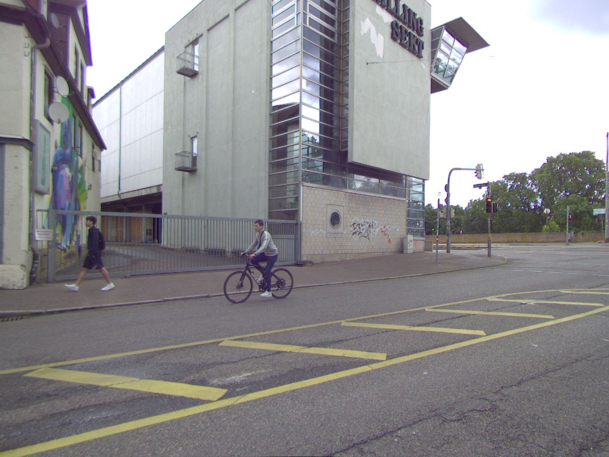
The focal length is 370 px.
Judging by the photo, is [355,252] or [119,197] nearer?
[355,252]

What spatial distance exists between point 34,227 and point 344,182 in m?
13.9

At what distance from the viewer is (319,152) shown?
20.1 metres

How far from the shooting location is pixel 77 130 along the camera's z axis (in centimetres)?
1759

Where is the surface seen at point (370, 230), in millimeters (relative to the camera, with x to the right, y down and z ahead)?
(3811, 121, 21640)

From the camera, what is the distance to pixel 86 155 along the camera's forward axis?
19.5 m

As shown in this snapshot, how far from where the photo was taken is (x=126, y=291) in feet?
30.0

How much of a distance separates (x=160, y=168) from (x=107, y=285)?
63.9 ft

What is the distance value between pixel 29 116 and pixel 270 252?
7.67m

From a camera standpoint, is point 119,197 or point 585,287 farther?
point 119,197

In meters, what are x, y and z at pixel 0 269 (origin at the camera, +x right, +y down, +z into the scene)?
(-7.45, 0.97, 9.13)

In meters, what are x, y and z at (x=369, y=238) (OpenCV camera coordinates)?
(3.78, 0.59, 21.63)

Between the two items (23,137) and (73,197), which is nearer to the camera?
(23,137)

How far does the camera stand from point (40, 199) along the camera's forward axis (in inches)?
446

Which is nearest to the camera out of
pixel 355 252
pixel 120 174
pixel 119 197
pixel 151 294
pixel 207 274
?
pixel 151 294

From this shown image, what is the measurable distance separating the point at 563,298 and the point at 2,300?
39.0ft

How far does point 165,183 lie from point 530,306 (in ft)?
81.4

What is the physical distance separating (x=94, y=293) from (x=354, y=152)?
44.2ft

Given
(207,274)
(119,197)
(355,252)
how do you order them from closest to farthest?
(207,274)
(355,252)
(119,197)

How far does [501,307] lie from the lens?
7083 mm

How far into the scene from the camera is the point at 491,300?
25.9 ft

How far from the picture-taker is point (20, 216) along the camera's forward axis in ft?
31.3

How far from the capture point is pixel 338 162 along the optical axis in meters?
19.7
